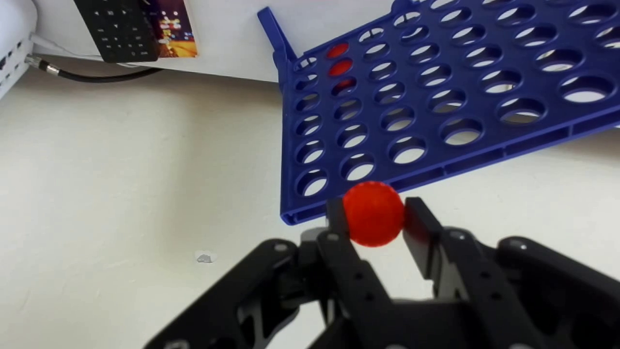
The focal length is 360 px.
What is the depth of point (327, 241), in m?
0.124
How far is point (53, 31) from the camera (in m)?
0.371
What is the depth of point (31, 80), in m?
0.433
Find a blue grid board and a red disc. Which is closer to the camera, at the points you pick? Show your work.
Blue grid board: at (466, 83), depth ≈ 24.6 cm
Red disc: at (371, 200), depth ≈ 16.3 cm
Compare the depths: 16.3 < 24.6
Closer to the camera: red disc
